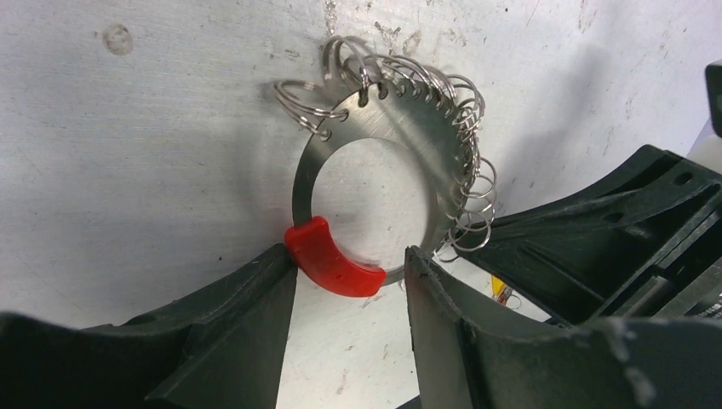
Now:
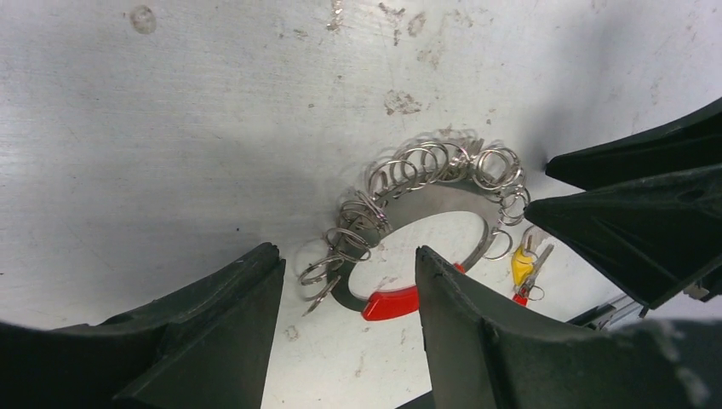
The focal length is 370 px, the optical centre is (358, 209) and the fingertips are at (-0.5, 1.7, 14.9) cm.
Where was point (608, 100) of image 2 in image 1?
[587, 116]
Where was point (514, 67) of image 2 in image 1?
[504, 86]
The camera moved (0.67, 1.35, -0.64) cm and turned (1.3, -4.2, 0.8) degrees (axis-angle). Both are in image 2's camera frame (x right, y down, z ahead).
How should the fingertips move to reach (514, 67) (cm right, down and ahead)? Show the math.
Same point in image 1: (504, 86)
Lens distortion: small
Corrected for the turn = (504, 86) rotated by (-1.3, 4.2, -0.8) degrees = (533, 89)
Parallax in y = 89 - 67 = 22 px
Pixels from centre = 89 - 209 = -120 px
Depth = (focal length * move down - pixels from centre * move ahead) / parallax = (370 * 1.35 - (-120) * (-0.64)) / 22 = (499.5 - 76.8) / 22 = 422.7 / 22 = 19.2 cm
Right of the camera = (x - centre x) * depth / focal length = (514 - 358) * 19.2 / 370 = 8.1 cm
Down from the camera = (y - centre y) * depth / focal length = (67 - 209) * 19.2 / 370 = -7.4 cm
From the fingertips = (right, down, depth) - fingertips = (8.1, -7.4, 19.2) - (-0.5, 1.7, 14.9) = (8.6, -9.1, 4.3) cm
Would the fingertips close on that exact spot? no
